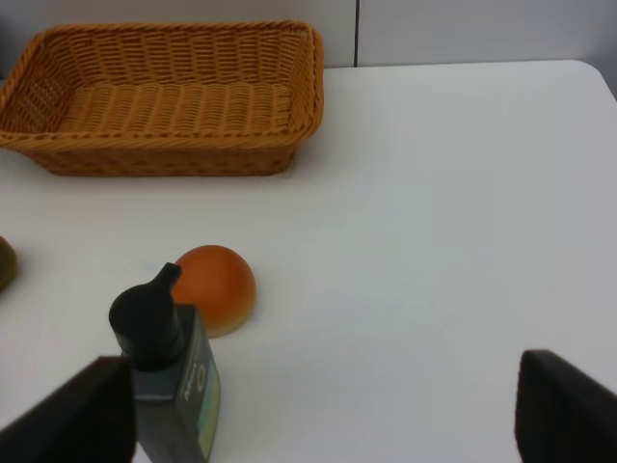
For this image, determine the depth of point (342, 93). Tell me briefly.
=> Its depth is about 63.9 centimeters.
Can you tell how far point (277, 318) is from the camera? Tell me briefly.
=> 44.3 centimeters.
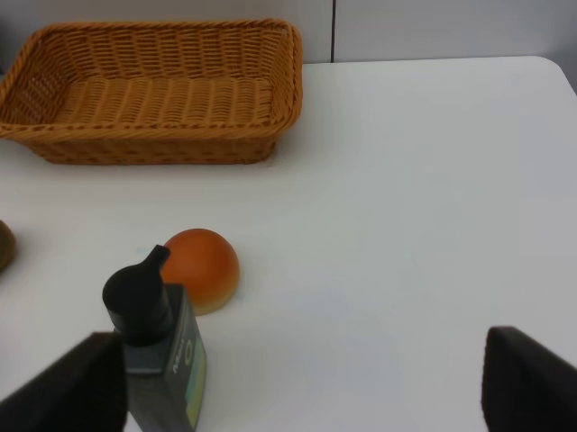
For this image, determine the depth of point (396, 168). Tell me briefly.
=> Its depth is about 54.3 centimeters.
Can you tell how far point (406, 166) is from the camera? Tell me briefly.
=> 54.6 centimeters.
